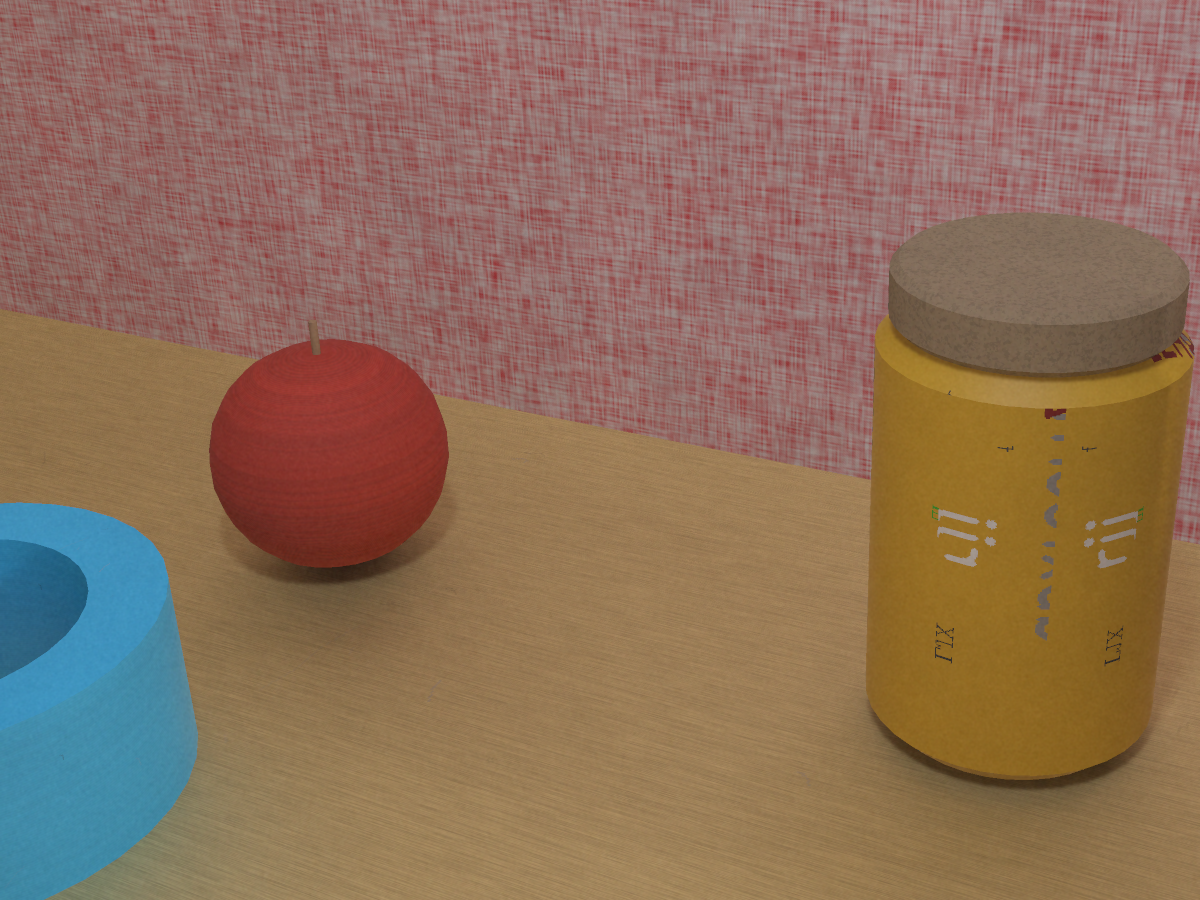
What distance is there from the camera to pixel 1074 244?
39.6cm

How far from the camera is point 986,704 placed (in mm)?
405

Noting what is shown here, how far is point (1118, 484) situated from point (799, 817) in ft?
0.357

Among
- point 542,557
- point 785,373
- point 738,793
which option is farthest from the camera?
point 785,373

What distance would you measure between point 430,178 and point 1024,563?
0.469m

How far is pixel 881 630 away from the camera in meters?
0.422

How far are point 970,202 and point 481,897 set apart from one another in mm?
385

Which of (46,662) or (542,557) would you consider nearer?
(46,662)

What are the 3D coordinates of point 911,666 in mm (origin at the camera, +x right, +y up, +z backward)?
(75, -52, -414)

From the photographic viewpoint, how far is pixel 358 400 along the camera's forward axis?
492 millimetres

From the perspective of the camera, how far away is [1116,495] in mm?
379

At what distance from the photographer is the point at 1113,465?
0.375 metres

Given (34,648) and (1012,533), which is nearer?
(1012,533)

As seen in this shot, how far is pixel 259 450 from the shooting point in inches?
19.24

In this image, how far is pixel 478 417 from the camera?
61.2 centimetres

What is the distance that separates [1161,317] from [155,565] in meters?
0.248

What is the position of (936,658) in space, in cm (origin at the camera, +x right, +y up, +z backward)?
(7.9, -4.9, -40.7)

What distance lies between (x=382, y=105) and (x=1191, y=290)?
1.195 ft

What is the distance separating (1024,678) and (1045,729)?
0.051ft

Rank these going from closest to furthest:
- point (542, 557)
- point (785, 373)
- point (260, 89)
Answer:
point (542, 557)
point (785, 373)
point (260, 89)

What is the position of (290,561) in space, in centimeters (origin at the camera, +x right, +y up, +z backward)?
(-9.2, -3.3, -51.2)

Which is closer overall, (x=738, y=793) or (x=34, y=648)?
(x=738, y=793)

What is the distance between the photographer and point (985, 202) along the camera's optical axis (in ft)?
2.201
